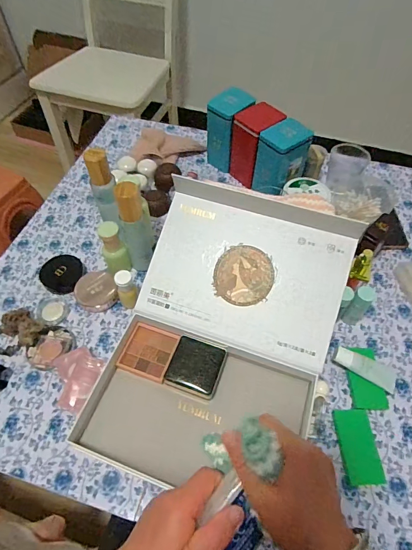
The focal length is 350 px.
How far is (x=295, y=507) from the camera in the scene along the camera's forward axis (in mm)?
250

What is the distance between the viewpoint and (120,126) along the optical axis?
877 millimetres

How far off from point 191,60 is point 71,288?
5.031ft

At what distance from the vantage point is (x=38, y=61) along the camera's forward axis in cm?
174.0

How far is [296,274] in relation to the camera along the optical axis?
0.50m

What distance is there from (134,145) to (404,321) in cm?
67.8

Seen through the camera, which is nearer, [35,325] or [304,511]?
[304,511]

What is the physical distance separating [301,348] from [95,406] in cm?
29.6

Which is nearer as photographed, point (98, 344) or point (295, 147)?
point (98, 344)

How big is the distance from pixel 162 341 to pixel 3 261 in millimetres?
344

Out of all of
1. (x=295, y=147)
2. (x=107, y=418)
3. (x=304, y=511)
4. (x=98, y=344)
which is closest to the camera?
(x=304, y=511)

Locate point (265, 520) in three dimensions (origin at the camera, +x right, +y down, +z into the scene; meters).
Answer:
(0.044, 0.181, 0.255)

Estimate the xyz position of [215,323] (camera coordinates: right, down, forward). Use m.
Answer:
(0.014, 0.072, 0.509)

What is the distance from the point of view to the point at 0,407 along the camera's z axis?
48.7cm

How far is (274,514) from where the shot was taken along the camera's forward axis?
0.831 ft

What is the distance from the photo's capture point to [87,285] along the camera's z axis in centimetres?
57.9

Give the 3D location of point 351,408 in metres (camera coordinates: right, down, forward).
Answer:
(0.206, 0.189, 0.490)

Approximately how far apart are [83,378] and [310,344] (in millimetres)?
328

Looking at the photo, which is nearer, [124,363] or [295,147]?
[124,363]

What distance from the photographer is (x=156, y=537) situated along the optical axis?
0.26m

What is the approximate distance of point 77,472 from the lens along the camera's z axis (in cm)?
44.3

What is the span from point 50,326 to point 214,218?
0.996ft

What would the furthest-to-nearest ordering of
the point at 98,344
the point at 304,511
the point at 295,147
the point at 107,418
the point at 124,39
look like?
the point at 124,39 → the point at 295,147 → the point at 98,344 → the point at 107,418 → the point at 304,511
